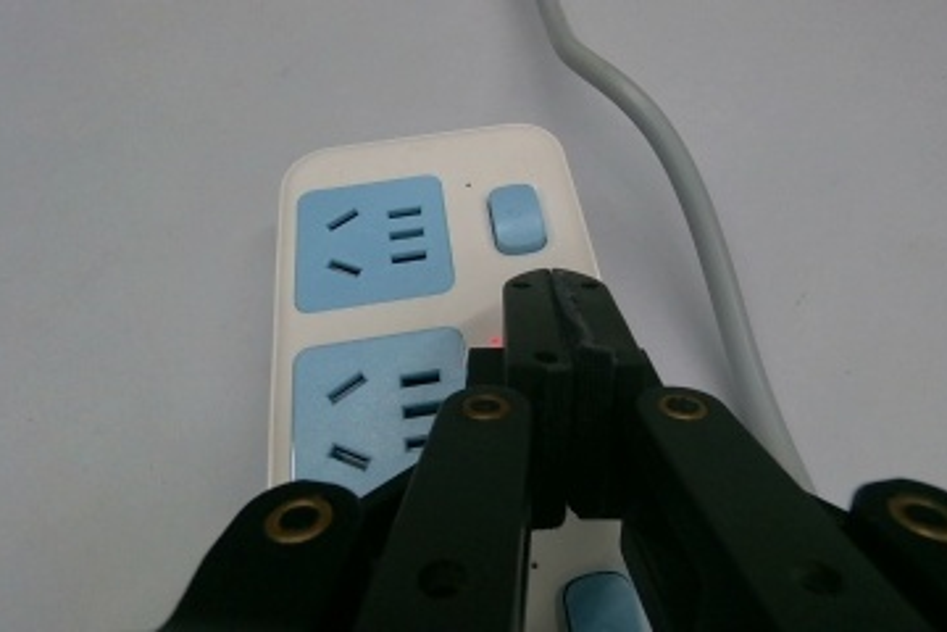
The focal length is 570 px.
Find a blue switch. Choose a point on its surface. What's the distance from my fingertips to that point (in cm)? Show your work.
Where the fingertips would meet: pixel (559, 354), depth ≈ 11.4 cm
Blue switch: pixel (519, 217), depth ≈ 12.9 cm
Forward = object depth - fingertip depth = 12.9 - 11.4 = 1.5 cm
Right of the fingertips ≈ -0.8 cm
Down from the fingertips ≈ -3.0 cm
Total distance = √(forward² + right² + down²) = √(1.5² + (-0.8)² + (-3.0)²) = 3.4 cm
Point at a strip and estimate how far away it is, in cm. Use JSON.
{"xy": [351, 159], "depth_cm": 14.1}
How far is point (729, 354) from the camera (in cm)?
13.9
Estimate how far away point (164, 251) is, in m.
0.17
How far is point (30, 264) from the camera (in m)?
0.17
